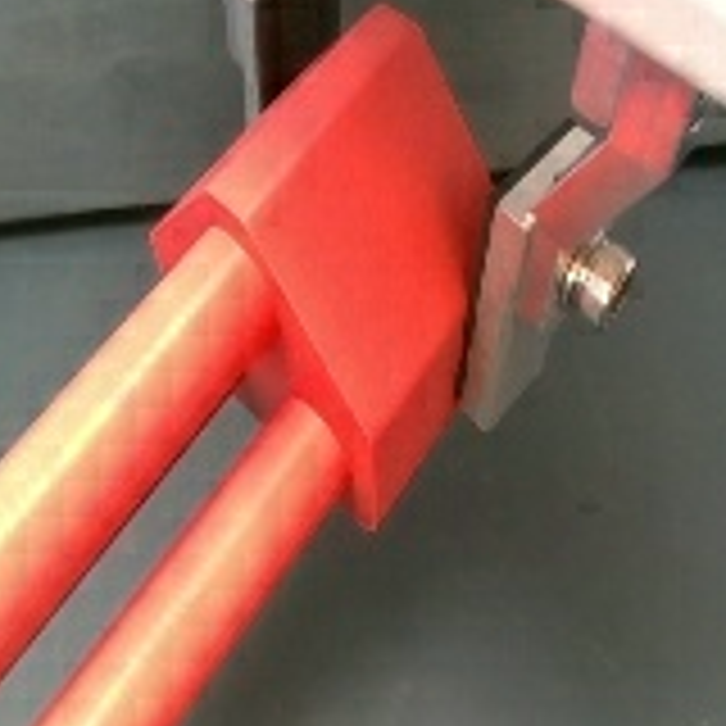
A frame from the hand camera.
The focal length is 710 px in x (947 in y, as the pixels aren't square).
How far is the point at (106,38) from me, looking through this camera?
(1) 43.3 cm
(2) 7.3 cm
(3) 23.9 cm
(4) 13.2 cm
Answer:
(3)
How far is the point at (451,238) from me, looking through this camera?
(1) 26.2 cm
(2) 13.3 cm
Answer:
(2)
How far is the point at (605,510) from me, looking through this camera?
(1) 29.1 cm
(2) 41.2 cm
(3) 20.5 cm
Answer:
(3)
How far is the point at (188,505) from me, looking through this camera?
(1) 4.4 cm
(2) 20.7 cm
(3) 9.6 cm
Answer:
(2)
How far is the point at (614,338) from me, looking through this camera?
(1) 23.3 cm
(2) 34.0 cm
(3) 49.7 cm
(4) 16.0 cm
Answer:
(1)
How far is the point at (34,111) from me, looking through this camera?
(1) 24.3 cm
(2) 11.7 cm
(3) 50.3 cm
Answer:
(1)
